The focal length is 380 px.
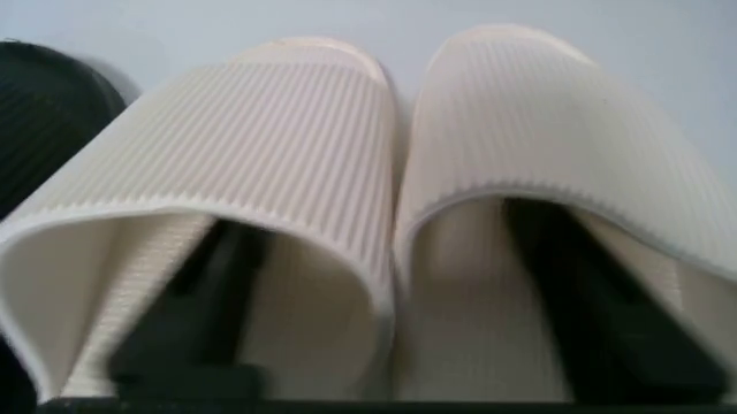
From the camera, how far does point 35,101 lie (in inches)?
5.87

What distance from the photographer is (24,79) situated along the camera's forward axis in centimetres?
15.4

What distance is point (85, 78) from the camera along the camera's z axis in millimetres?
158
